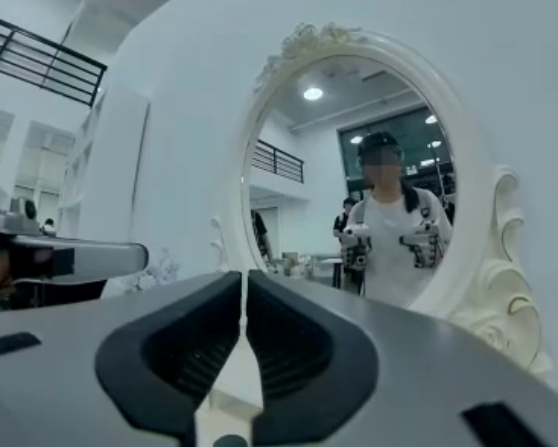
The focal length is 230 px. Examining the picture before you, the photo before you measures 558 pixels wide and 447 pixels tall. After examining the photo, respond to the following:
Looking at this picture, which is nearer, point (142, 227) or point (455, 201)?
point (455, 201)

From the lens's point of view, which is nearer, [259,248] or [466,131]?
[466,131]

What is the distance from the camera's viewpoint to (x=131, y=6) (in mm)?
2506

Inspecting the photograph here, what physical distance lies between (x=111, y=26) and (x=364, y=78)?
17.597ft

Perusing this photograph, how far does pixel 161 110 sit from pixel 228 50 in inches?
18.66

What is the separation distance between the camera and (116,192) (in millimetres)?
934

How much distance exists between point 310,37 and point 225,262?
22.59 inches

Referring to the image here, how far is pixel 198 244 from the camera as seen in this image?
0.656 metres

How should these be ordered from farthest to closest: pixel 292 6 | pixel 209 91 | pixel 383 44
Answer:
pixel 209 91 > pixel 292 6 > pixel 383 44

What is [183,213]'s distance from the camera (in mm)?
715

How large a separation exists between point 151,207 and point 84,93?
10.839 feet

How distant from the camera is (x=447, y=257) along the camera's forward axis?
31.9 cm

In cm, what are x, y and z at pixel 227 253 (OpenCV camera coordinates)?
(-12.3, 7.4, 56.0)

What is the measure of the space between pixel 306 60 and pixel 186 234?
23.92 inches

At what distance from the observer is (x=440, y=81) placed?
0.969 feet

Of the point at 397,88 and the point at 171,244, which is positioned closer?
the point at 397,88

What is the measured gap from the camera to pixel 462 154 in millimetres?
295

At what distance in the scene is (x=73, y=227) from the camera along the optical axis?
0.964m

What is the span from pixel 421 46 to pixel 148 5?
5119mm

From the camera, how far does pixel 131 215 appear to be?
38.99 inches

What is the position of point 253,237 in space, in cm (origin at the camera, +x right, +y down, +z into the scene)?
(-6.2, 3.6, 56.8)

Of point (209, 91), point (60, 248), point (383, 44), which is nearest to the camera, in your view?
point (60, 248)

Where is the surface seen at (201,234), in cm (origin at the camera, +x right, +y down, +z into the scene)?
(-22.1, 3.8, 65.0)
